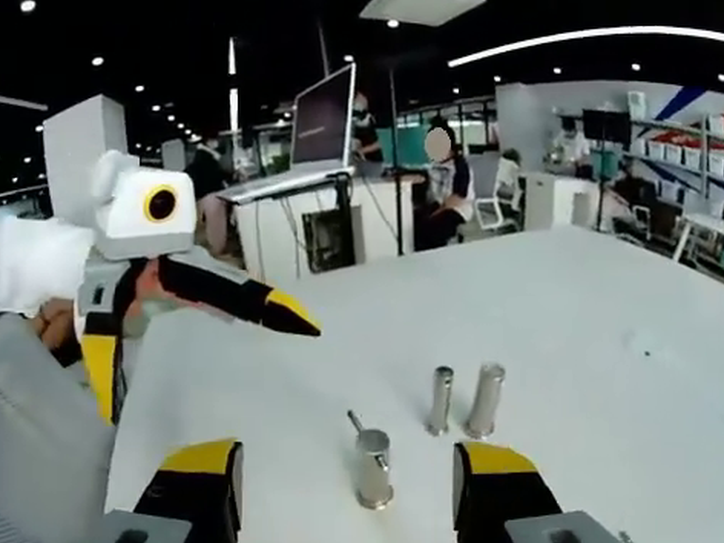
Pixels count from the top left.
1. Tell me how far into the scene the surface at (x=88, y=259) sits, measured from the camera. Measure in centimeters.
about 17.4 centimeters
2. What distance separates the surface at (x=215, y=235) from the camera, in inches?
about 132.6 inches
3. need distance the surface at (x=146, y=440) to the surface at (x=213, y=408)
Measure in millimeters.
about 78 millimeters
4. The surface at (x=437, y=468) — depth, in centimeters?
about 20.5 centimeters
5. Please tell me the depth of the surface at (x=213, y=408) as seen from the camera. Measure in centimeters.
about 27.3 centimeters
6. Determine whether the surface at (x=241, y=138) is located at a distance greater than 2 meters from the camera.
yes
